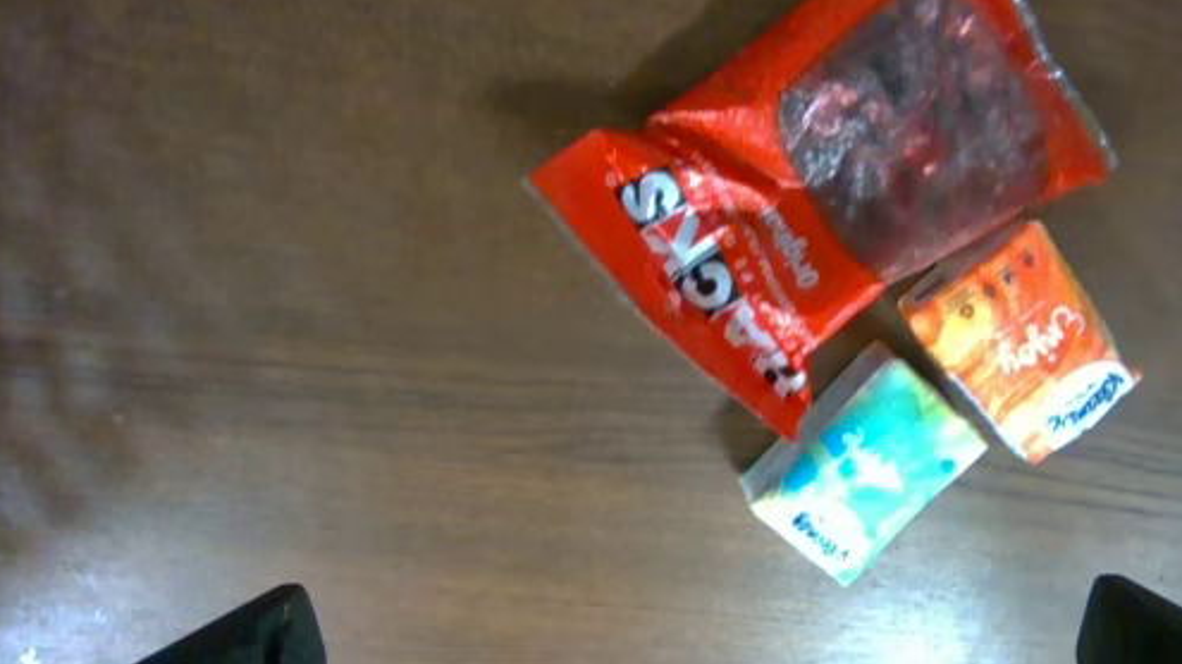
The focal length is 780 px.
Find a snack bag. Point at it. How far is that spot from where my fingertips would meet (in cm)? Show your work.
Where the fingertips would meet: pixel (698, 624), depth ≈ 9.5 cm
Snack bag: pixel (887, 125), depth ≈ 23.3 cm
Ahead = object depth - fingertip depth = 23.3 - 9.5 = 13.8 cm
Right of the fingertips ≈ 5.5 cm
Down from the fingertips ≈ -10.1 cm
Distance = √(ahead² + right² + down²) = √(13.8² + 5.5² + (-10.1)²) = 18.0 cm
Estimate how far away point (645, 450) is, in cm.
29.0
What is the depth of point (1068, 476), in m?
0.31
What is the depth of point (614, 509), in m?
0.29
